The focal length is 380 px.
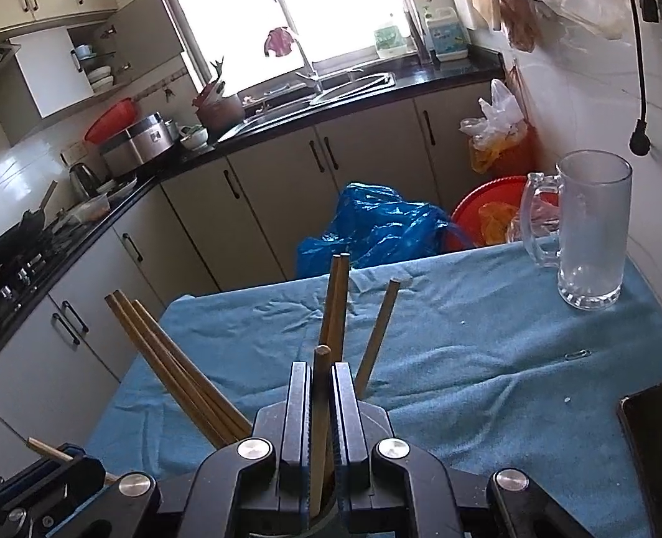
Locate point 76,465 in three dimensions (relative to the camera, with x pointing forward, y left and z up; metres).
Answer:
(0.118, 0.105, -0.082)

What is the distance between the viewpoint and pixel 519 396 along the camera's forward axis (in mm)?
302

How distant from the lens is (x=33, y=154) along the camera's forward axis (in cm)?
135.3

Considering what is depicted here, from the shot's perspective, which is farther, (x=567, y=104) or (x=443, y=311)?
(x=567, y=104)

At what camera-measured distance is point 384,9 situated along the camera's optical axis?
151.4 cm

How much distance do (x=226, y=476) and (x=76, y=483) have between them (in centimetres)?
10.7

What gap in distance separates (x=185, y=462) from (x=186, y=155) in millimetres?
1444

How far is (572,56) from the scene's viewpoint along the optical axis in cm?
56.7

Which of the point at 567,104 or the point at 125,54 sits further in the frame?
the point at 125,54

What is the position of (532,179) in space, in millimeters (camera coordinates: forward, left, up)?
(338, -203, 89)

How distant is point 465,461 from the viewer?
10.76 inches

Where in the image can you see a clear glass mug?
[592, 230]

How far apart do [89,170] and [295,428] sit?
1972 mm

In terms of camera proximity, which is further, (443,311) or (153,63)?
(153,63)

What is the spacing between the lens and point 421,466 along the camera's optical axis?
0.072m

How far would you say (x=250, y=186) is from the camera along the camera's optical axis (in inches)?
58.21

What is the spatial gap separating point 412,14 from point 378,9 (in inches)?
8.03

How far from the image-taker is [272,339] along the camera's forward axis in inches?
18.91
